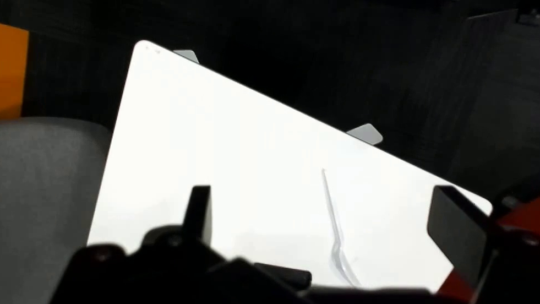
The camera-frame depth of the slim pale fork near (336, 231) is 20.0 inches.
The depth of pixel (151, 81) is 17.6 inches.
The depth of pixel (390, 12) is 42.6 inches.
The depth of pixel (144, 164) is 18.8 inches.
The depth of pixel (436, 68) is 44.5 inches.
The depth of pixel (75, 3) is 41.0 inches.
